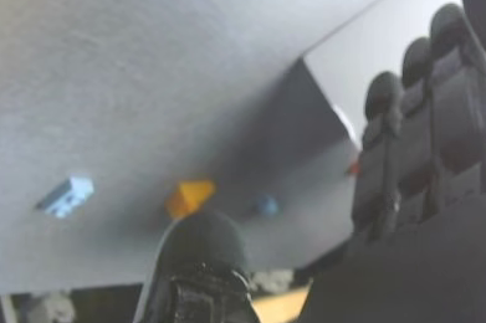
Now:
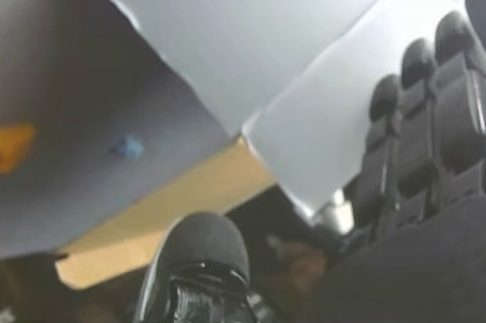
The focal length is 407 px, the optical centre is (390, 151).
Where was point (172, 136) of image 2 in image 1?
[303, 198]
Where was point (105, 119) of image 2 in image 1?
[264, 182]
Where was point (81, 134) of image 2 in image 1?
[242, 192]
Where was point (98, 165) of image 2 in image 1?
[241, 217]
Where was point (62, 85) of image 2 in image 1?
[250, 154]
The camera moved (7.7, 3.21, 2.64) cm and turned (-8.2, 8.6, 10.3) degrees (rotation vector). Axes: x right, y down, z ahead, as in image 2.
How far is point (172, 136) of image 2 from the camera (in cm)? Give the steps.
In image 1: (303, 198)
Lens distortion: small
With the camera's turn undone = (303, 198) rotated by (8.2, -8.6, -10.3) degrees = (243, 161)
Parallax in x = 243 - 172 = 71 px
Pixels from centre = 243 - 390 = -147 px
Depth = (focal length * move right - pixels from centre * move ahead) / parallax = (407 * 7.7 - (-147) * 2.64) / 71 = (3133.9 - (-388.08)) / 71 = 3521.98 / 71 = 49.6 cm
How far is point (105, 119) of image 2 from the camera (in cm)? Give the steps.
In image 1: (264, 182)
Lens distortion: small
With the camera's turn undone = (264, 182) rotated by (8.2, -8.6, -10.3) degrees = (197, 153)
Parallax in x = 197 - 105 = 92 px
Pixels from centre = 197 - 390 = -193 px
Depth = (focal length * move right - pixels from centre * move ahead) / parallax = (407 * 7.7 - (-193) * 2.64) / 92 = (3133.9 - (-509.52)) / 92 = 3643.42 / 92 = 39.6 cm
